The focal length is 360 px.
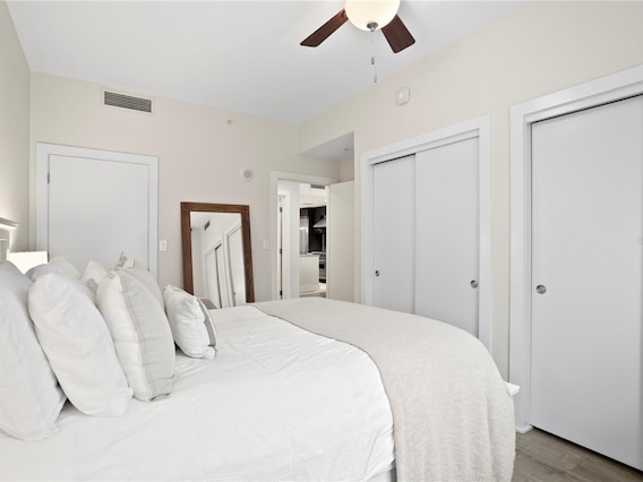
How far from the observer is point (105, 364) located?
1.01m

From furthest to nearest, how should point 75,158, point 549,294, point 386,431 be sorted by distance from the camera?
1. point 75,158
2. point 549,294
3. point 386,431

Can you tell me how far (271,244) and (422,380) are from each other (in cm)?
303

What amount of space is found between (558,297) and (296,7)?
242 cm

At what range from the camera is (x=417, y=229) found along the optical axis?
10.1 feet

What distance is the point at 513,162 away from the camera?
2316 millimetres

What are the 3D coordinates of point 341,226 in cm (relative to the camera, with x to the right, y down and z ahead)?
(26, -19, 476)

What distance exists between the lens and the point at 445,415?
146 centimetres

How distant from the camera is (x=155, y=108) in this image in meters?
3.55

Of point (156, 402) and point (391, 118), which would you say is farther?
point (391, 118)

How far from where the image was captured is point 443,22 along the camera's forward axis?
2.42m

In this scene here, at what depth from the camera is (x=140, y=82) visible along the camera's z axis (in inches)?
127

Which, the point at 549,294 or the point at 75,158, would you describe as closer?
the point at 549,294

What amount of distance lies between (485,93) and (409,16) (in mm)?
734

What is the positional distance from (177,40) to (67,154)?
1.52 meters

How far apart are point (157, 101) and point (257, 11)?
179cm

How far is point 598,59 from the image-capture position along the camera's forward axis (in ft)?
6.48

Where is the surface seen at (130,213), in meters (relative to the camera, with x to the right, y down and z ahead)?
(-1.86, -0.27, 3.43)

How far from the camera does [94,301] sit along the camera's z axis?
125 centimetres

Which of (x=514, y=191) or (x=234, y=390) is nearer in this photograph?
(x=234, y=390)

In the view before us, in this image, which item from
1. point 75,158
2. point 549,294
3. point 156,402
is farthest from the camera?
point 75,158

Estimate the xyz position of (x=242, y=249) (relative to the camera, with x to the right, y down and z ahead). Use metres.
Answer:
(-0.90, 0.10, 4.03)

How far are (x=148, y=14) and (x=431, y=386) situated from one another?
2714 mm
